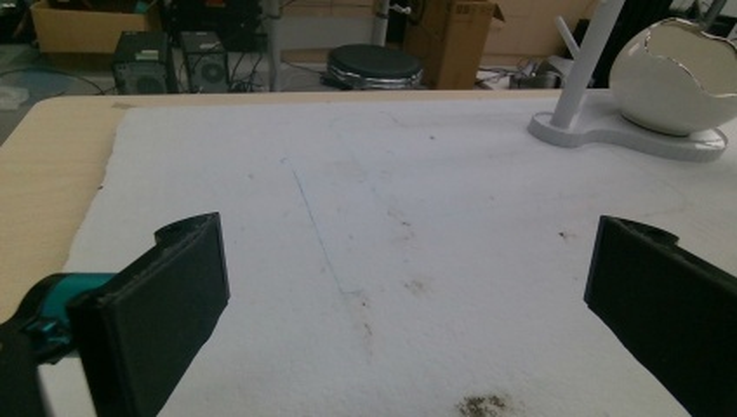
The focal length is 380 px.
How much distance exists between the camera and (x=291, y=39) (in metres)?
1.730

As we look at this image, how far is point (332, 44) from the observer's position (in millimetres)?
1850

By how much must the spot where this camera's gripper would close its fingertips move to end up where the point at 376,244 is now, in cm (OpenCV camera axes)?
(-0.5, 1.7, 12.5)

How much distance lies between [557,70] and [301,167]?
7.658 feet

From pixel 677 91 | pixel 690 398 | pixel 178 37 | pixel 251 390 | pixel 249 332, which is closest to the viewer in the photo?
pixel 690 398

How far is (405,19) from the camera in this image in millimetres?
2472

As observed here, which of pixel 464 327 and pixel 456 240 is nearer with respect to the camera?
pixel 464 327

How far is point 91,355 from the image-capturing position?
54 mm

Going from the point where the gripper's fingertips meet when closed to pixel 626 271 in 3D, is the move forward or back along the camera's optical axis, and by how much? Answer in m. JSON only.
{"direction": "back", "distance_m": 0.036}

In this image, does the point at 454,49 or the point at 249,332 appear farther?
the point at 454,49

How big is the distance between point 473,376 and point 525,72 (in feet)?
8.520

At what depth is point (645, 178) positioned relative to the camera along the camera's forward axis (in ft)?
1.176

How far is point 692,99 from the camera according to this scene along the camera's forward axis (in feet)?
1.219

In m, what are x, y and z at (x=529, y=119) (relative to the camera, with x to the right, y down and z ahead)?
(0.192, -0.104, 0.444)

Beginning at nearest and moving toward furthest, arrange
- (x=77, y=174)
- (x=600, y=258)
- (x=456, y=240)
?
(x=600, y=258) < (x=456, y=240) < (x=77, y=174)

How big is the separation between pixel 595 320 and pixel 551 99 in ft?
1.246

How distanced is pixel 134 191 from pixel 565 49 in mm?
3582

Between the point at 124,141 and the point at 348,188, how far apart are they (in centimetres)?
18.6

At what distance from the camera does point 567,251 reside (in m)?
0.255

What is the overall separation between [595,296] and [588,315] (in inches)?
5.92

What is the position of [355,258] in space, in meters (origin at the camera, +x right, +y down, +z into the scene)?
(-0.007, 0.031, 0.226)

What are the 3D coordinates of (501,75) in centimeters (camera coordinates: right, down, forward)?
(94.3, -91.8, 263.2)

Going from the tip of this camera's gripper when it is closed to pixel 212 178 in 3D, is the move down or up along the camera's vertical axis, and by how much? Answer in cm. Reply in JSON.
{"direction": "up", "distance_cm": 2.7}

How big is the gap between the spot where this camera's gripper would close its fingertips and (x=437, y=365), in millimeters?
95

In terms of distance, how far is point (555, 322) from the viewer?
20.4cm

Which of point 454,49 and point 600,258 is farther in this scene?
point 454,49

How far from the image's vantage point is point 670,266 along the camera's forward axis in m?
0.066
